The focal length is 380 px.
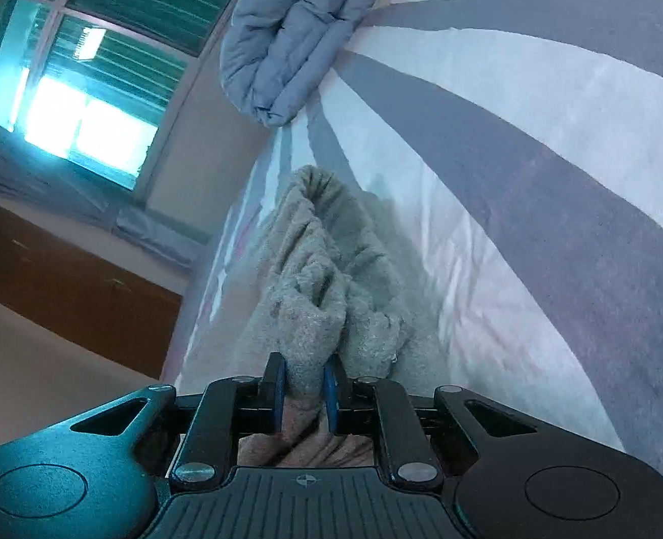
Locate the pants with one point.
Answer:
(306, 287)

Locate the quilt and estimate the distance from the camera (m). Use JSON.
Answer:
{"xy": [301, 18], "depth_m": 0.707}

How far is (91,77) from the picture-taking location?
4.706 ft

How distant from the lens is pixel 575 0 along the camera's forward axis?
6.36 inches

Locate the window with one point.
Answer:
[94,48]

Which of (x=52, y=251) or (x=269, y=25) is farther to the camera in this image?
(x=52, y=251)

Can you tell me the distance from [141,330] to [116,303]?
0.791 feet

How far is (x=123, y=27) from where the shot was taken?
4.276 feet

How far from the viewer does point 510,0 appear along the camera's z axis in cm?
22.7

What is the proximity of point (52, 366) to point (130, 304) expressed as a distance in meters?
0.784

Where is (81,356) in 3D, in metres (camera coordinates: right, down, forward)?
(-1.691, 0.596, 2.107)

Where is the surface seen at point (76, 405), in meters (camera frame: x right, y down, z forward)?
(-1.625, 0.882, 1.901)

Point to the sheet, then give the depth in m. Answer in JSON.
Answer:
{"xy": [534, 174], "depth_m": 0.170}

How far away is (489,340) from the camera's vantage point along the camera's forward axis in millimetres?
156

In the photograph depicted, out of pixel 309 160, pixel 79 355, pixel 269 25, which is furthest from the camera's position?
pixel 79 355

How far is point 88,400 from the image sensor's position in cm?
197.0

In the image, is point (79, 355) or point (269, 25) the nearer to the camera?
point (269, 25)

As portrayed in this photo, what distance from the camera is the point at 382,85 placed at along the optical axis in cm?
40.8

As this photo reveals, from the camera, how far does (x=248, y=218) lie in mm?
834

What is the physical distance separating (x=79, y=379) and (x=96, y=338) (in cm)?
31.4

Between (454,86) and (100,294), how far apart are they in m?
2.261
